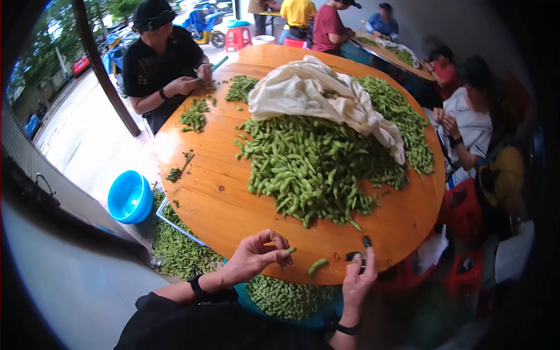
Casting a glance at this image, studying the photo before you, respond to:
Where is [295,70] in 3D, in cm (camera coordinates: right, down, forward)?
(6.2, -23.6, 40.0)

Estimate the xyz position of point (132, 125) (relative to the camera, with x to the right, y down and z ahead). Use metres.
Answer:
(-1.576, -0.451, 1.562)

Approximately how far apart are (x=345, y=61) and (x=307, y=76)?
894mm

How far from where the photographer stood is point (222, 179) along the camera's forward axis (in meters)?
0.460

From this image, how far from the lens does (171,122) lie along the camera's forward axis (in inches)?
22.88

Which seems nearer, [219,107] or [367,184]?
[367,184]

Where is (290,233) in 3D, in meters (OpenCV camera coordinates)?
(0.047, 0.159, 0.395)

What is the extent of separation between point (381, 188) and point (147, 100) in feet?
3.118

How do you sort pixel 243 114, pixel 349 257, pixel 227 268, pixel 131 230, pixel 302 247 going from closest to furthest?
1. pixel 227 268
2. pixel 349 257
3. pixel 302 247
4. pixel 243 114
5. pixel 131 230

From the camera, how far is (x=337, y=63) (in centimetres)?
106.0

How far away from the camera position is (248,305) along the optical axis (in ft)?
1.157

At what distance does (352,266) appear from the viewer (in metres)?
0.290

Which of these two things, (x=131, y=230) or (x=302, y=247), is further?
(x=131, y=230)

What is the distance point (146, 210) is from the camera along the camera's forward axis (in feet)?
3.248

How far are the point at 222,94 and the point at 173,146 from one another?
0.953ft

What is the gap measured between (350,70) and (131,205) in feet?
6.185

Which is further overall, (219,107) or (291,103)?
(219,107)

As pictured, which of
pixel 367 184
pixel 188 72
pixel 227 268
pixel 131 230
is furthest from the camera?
pixel 131 230

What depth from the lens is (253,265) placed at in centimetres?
26.2

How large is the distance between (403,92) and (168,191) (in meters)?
1.246

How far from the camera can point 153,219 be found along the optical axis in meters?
1.068

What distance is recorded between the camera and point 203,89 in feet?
2.265

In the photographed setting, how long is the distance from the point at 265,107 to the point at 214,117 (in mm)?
247
